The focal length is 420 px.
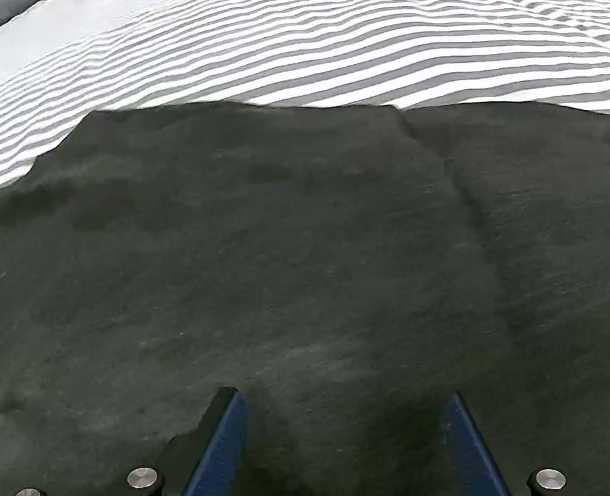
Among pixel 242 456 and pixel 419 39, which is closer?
pixel 242 456

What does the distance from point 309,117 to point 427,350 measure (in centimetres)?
13.2

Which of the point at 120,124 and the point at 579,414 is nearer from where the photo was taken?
the point at 579,414

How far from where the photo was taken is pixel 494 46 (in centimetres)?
25.7

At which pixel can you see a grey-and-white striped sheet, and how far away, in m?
(343, 28), 0.285 m

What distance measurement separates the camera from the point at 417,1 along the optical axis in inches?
12.58

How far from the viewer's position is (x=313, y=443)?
0.373 feet

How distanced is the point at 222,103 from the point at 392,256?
131 mm

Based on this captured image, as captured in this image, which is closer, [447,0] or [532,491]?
[532,491]

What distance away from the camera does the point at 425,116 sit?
20.1cm

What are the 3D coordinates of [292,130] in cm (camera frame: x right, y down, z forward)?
(-0.7, -5.8, 19.9)

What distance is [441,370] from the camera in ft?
0.403

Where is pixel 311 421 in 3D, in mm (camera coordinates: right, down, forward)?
(1, 52, 118)

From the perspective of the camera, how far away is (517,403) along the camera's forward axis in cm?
11.3

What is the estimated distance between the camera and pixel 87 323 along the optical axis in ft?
0.475

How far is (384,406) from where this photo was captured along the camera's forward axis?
0.118 meters

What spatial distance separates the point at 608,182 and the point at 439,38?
0.164m

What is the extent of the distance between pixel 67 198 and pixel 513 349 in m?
0.210
